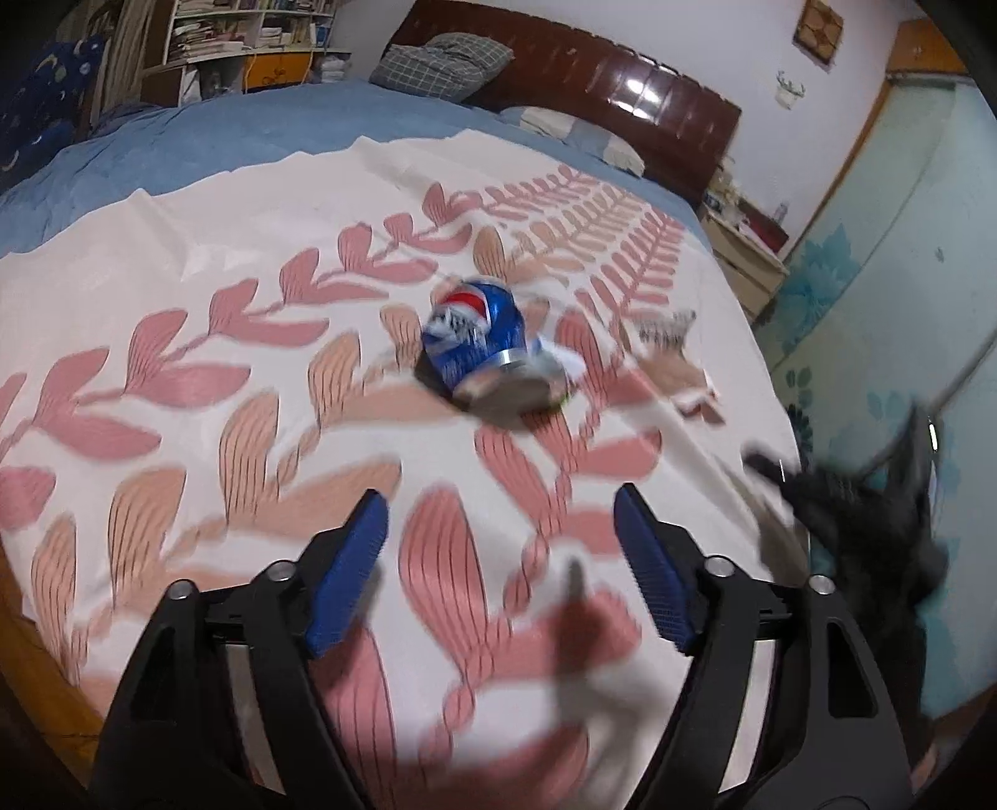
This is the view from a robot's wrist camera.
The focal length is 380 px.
Operator: Which of these two is further from the camera: the dark headboard, the bedspread at pixel (209, 352)?
Robot: Probably the dark headboard.
Operator: i need the depth for the crushed blue cola can
In cm, please.
Robot: 20.4 centimeters or so.
Operator: Exceeds 7 centimeters in width: the crushed blue cola can? Reply YES or NO.
Robot: YES
